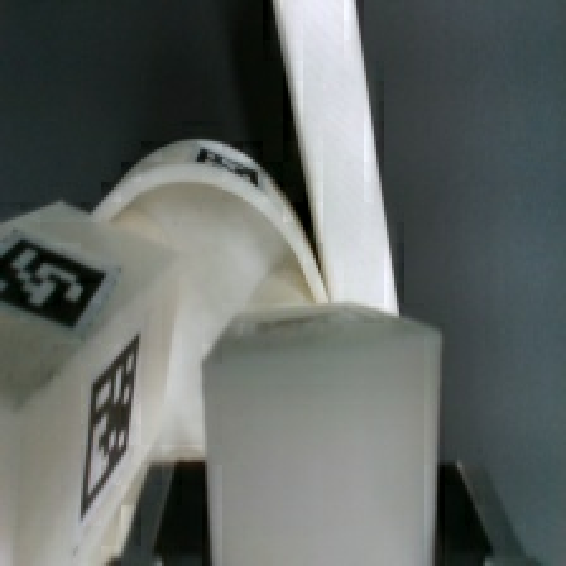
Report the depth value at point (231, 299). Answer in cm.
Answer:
14.9 cm
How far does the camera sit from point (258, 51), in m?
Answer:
0.142 m
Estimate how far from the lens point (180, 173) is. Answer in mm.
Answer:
124 mm
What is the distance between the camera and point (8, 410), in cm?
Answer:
6.5 cm
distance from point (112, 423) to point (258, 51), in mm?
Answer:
85 mm
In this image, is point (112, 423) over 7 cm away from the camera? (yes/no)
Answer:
yes
